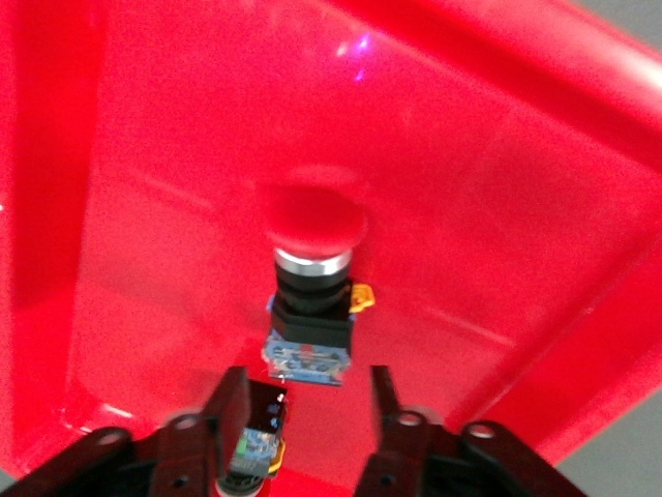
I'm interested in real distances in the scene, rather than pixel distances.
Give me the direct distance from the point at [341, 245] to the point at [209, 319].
3 inches.
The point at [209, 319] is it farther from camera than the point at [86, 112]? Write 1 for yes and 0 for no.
1
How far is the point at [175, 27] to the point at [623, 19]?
6 inches.
